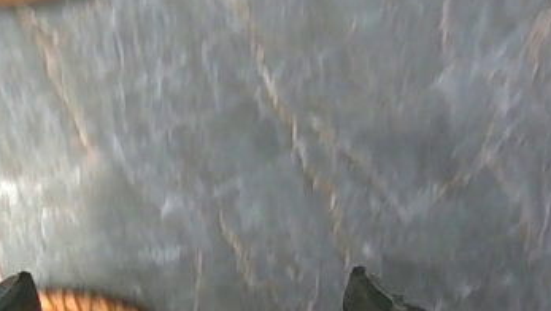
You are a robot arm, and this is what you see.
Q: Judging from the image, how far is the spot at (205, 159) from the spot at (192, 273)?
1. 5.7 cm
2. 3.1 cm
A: 2.
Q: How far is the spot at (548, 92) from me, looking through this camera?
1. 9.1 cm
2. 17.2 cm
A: 2.
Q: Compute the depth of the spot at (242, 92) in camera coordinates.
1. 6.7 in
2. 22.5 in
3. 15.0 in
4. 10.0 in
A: 1.
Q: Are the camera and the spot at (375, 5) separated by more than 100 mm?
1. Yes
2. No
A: 1.
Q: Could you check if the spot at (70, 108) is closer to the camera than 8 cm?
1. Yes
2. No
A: 2.
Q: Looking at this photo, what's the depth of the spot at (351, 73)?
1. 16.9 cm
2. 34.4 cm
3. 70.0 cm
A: 1.
